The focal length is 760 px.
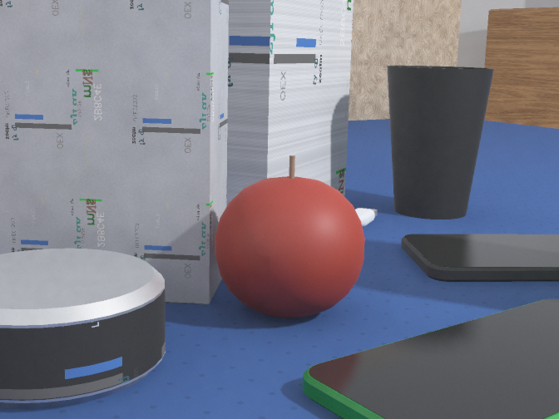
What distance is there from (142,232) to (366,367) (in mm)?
134

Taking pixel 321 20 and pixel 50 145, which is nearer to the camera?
pixel 50 145

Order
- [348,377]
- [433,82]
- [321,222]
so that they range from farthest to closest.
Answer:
[433,82]
[321,222]
[348,377]

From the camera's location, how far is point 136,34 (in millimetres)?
338

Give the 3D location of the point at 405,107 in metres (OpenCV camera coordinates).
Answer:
(0.090, -0.073, 0.546)

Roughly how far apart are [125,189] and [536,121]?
6.805 feet

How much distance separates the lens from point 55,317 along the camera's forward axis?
0.815 feet

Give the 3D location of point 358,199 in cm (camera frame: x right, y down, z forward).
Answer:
(6.4, -0.8, 62.4)

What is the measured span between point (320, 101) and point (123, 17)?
0.779 ft

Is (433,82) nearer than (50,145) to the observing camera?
No

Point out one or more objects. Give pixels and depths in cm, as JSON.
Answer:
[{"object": "can", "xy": [46, 327], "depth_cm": 24.7}, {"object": "cup", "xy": [435, 136], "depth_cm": 54.0}, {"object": "phone", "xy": [504, 257], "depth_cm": 42.9}]

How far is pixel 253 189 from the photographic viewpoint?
1.106ft

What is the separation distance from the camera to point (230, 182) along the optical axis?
1.622 feet

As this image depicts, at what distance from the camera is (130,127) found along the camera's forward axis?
1.138ft

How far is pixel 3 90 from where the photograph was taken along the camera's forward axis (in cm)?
34.8

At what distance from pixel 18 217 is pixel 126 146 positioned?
63 millimetres

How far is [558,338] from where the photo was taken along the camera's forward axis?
30.8 cm

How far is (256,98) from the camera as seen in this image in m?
0.476
